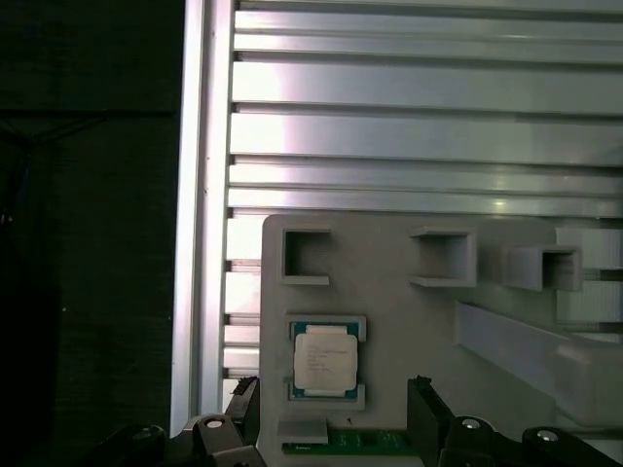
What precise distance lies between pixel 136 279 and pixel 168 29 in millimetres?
748

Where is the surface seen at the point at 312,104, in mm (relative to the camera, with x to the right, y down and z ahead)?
(2, -101, 290)

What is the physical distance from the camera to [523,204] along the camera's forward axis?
0.290 meters

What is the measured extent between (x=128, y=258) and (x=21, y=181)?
35.0 cm

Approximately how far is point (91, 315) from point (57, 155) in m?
0.486

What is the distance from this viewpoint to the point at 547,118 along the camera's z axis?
0.292 metres

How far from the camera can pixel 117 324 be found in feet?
3.652

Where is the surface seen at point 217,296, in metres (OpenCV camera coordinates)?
(-0.069, 0.043, 0.287)

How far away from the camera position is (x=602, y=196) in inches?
11.46

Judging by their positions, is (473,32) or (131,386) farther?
(131,386)

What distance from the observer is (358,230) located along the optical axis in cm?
28.3

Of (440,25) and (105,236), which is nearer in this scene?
(440,25)

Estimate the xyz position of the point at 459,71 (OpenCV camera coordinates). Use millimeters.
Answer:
(114, -128, 292)

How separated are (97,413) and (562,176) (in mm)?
1271

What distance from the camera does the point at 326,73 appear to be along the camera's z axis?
29.1cm

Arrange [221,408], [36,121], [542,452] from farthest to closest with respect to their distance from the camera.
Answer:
[36,121], [221,408], [542,452]

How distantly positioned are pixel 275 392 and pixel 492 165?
0.233 m

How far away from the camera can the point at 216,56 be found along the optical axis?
0.292 m

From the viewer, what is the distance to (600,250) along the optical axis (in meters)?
0.290

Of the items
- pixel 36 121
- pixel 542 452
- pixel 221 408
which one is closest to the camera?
pixel 542 452

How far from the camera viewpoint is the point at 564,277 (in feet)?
0.828

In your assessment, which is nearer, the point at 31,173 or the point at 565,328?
the point at 565,328

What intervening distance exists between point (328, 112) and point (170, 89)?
39.44 inches
